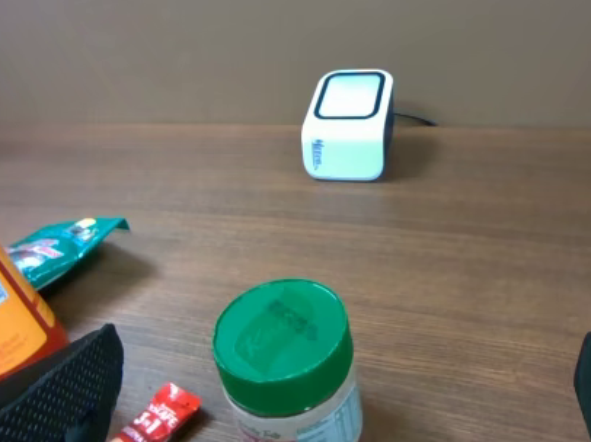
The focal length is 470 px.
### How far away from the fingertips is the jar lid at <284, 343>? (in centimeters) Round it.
13

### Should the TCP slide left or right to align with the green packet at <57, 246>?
left

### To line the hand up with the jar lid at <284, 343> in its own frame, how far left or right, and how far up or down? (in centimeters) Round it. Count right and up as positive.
[-3, -8]

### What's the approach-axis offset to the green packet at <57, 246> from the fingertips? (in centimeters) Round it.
25

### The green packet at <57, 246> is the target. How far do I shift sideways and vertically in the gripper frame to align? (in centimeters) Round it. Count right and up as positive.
[-24, -14]

